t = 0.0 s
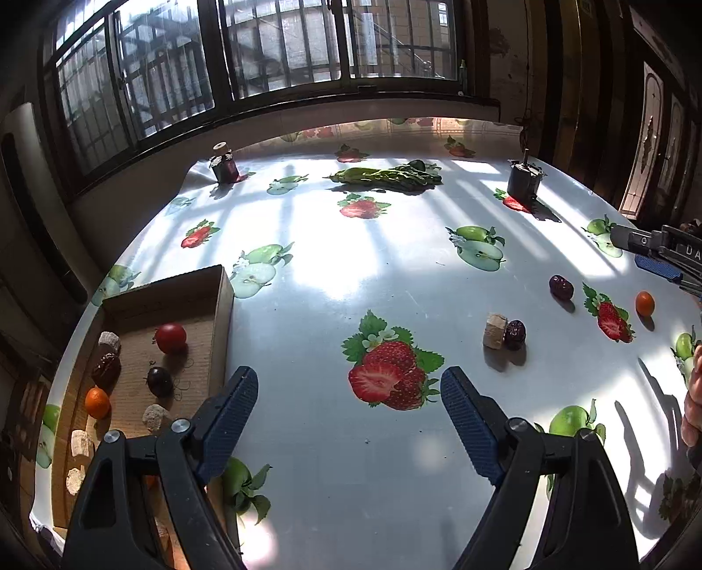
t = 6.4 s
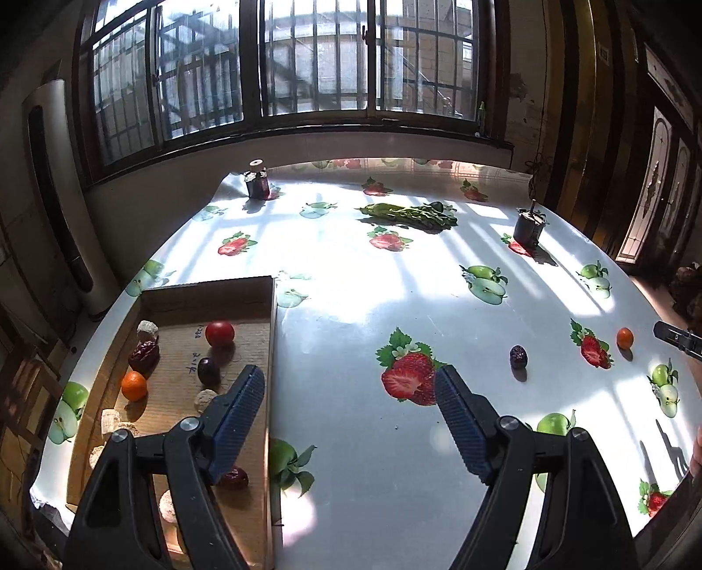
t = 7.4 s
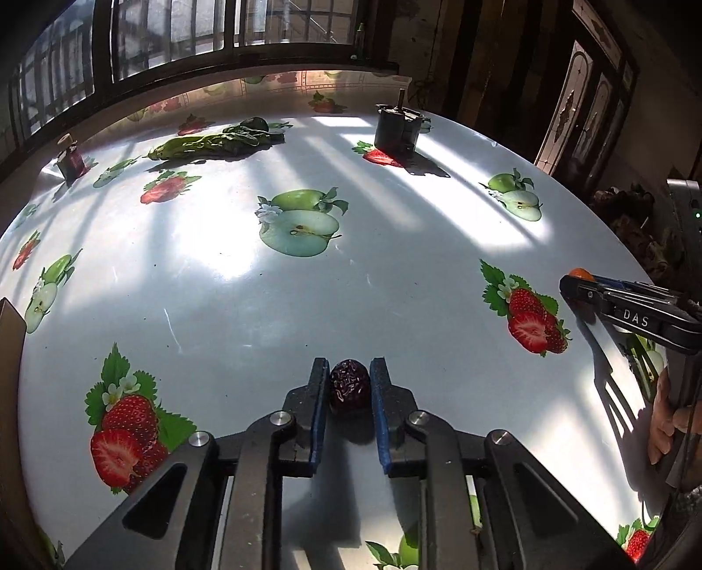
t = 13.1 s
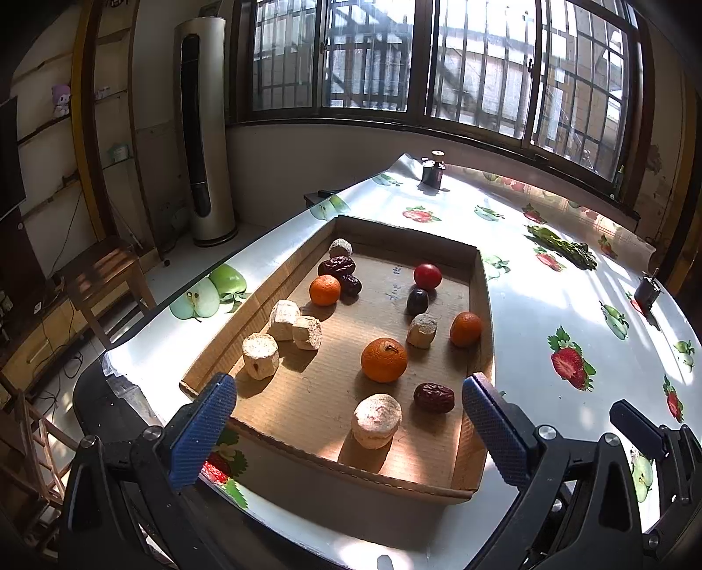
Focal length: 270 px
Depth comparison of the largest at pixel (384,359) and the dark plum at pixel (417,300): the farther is the dark plum.
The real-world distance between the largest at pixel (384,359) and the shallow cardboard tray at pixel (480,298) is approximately 14.0 cm.
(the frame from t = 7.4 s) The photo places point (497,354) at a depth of 14.1 cm.
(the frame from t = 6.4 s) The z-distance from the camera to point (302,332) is 28.6 cm.
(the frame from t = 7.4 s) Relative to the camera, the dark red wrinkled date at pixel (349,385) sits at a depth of 10.6 cm.
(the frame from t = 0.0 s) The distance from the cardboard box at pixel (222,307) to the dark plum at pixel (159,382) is 8.9 cm.
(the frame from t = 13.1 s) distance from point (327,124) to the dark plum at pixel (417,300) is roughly 143.6 cm
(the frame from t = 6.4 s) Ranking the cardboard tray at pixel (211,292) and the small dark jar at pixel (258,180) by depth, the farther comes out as the small dark jar.
